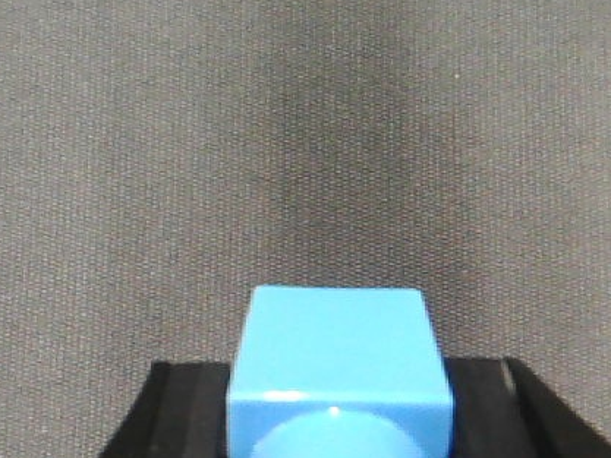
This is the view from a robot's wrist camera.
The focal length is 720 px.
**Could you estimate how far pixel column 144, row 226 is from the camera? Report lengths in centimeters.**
25.6 cm

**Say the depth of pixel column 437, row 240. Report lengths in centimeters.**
25.0 cm

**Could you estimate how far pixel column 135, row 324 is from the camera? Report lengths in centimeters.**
25.3 cm

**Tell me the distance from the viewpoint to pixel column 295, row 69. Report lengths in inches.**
10.1 in

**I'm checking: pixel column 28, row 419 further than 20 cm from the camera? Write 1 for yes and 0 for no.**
1

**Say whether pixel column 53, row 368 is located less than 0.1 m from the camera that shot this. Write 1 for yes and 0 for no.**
0

